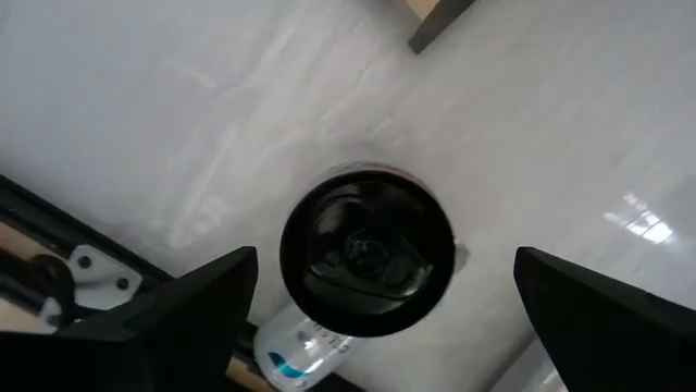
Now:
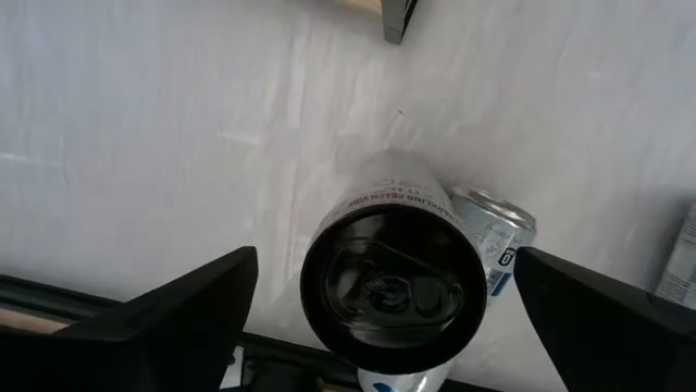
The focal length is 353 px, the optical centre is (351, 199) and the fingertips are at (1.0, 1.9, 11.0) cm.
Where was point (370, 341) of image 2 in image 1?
[323, 296]
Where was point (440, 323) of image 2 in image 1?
[395, 300]
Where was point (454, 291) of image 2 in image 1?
[420, 276]
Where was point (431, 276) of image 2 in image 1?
[408, 255]
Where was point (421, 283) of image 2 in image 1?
[397, 259]
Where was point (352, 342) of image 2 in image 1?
[307, 292]
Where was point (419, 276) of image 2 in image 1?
[398, 251]
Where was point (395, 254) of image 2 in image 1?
[387, 225]
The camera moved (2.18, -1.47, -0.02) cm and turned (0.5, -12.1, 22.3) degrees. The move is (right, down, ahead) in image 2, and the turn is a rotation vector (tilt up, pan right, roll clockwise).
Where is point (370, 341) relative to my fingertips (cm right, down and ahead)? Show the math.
Match in image 1: (323, 296)
Lens distortion: small
With the camera's turn undone = (323, 296) rotated by (-0.5, 12.1, -22.3) degrees = (437, 290)
Disparity in x = 437 - 370 = 67 px
Pixels from centre = 437 - 351 = 86 px
Depth = (focal length * move right - pixels from centre * move ahead) / disparity = (353 * 2.18 - 86 * (-0.02)) / 67 = (769.54 - (-1.72)) / 67 = 771.26 / 67 = 11.5 cm
Right of the camera = (x - centre x) * depth / focal length = (370 - 351) * 11.5 / 353 = 0.6 cm
Down from the camera = (y - centre y) * depth / focal length = (341 - 199) * 11.5 / 353 = 4.6 cm
Offset = (right, down, depth) - fingertips = (0.6, 4.6, 11.5) - (1.0, 1.9, 11.0) = (-0.4, 2.7, 0.5) cm
Between the fingers? no
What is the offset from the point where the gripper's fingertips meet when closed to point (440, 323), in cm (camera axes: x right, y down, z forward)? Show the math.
Match in image 1: (395, 300)
Lens distortion: small
With the camera's turn undone = (395, 300) rotated by (-0.5, 12.1, -22.3) degrees = (511, 269)
Disparity in x = 511 - 440 = 71 px
Pixels from centre = 511 - 351 = 160 px
Depth = (focal length * move right - pixels from centre * move ahead) / disparity = (353 * 2.18 - 160 * (-0.02)) / 71 = (769.54 - (-3.2)) / 71 = 772.74 / 71 = 10.9 cm
Right of the camera = (x - centre x) * depth / focal length = (440 - 351) * 10.9 / 353 = 2.7 cm
Down from the camera = (y - centre y) * depth / focal length = (323 - 199) * 10.9 / 353 = 3.8 cm
Offset = (right, down, depth) - fingertips = (2.7, 3.8, 10.9) - (1.0, 1.9, 11.0) = (1.7, 1.9, -0.1) cm
Between the fingers? no
